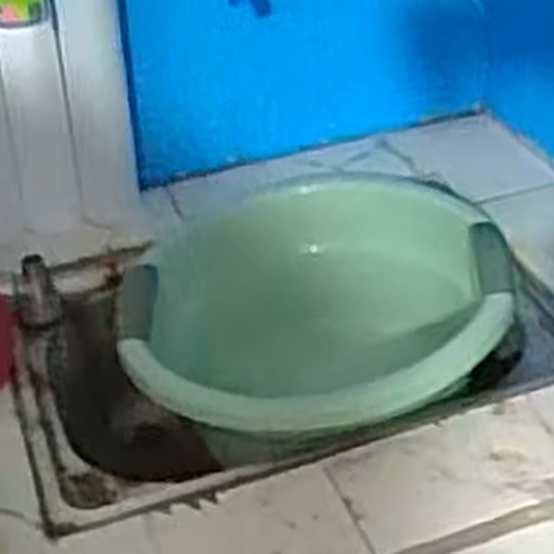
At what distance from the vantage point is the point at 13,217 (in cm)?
129.5

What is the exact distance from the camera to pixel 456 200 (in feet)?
4.124

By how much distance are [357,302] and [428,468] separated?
319 mm

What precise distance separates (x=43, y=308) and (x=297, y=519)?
1.263ft

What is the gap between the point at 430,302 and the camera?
1.251 m

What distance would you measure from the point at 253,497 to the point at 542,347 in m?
0.313

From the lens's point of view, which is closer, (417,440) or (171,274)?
(417,440)

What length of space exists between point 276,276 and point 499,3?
384 mm

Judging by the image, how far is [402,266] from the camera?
49.22 inches

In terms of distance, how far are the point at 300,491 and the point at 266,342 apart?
305mm

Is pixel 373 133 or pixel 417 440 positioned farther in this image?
pixel 373 133

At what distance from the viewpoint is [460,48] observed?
1.343 meters

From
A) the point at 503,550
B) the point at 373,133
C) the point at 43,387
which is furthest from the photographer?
the point at 373,133

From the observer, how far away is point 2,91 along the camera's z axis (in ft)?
3.965

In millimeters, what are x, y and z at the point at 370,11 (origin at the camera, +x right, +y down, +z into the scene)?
(101, -289, 1322)

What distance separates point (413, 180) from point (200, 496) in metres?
0.469

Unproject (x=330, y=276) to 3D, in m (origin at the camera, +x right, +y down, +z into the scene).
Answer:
(0.053, -0.001, 1.240)

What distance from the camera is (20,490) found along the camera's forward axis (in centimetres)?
97.9

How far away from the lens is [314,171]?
1349 millimetres

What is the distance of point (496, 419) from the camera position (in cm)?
99.3

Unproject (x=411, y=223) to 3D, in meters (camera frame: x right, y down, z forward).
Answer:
(0.136, -0.054, 1.244)

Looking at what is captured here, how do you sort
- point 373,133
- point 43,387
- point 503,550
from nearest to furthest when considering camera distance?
point 503,550 < point 43,387 < point 373,133
